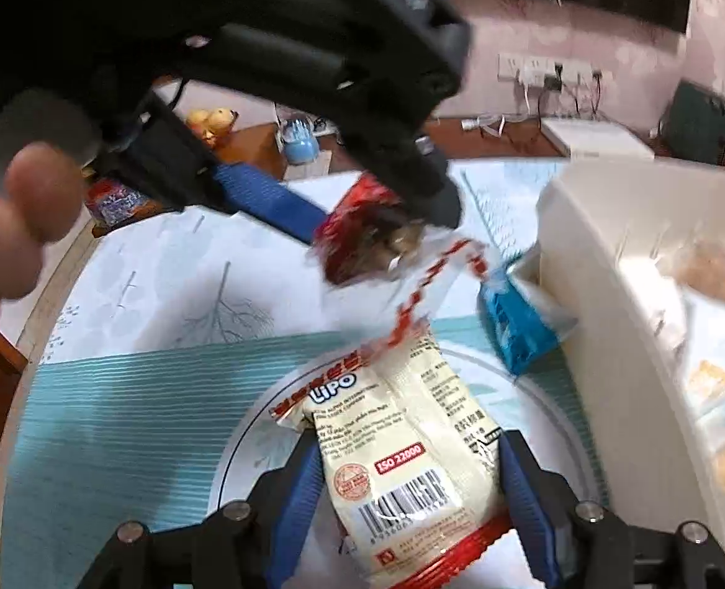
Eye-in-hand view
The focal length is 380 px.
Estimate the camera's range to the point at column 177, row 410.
227 mm
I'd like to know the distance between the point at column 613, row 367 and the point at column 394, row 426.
97 mm
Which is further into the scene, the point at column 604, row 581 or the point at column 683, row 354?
the point at column 683, row 354
